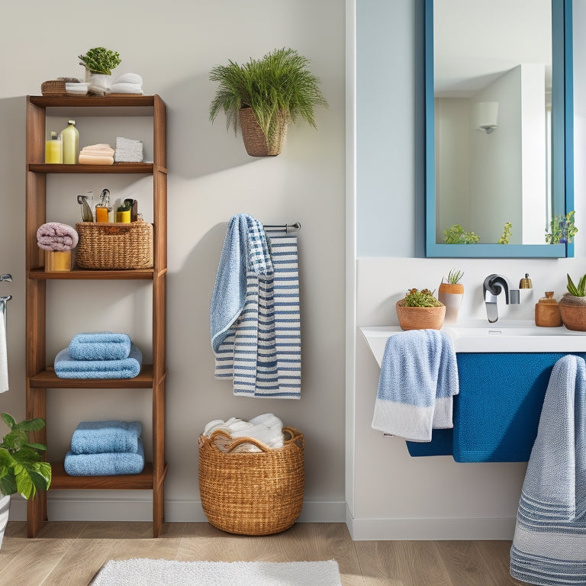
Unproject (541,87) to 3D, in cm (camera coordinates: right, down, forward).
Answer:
(104, -86, 263)

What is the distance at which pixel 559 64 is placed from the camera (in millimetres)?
2600

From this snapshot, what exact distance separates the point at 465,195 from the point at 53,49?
1.85 m

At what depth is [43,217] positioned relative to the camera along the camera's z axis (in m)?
2.70

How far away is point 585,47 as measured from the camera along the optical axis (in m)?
2.62

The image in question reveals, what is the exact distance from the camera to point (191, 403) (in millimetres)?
2785

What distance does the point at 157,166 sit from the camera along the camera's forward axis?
2527 millimetres

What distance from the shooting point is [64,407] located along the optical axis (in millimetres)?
2762

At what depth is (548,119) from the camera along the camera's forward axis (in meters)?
2.62

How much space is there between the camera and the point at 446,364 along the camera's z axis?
7.01 feet

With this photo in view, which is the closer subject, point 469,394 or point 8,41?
point 469,394

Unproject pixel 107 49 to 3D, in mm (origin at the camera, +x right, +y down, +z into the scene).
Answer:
(-789, -1036, 2686)

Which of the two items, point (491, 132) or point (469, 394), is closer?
point (469, 394)

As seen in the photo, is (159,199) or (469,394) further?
(159,199)

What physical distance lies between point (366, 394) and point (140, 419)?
101 cm

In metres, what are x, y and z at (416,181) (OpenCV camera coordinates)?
(0.51, -0.46, 2.59)

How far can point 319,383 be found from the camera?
9.15 ft

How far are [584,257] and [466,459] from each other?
3.44 feet

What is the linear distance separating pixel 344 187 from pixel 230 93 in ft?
2.05

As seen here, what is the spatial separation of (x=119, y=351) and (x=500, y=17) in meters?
2.08

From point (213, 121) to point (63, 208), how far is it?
2.46 feet
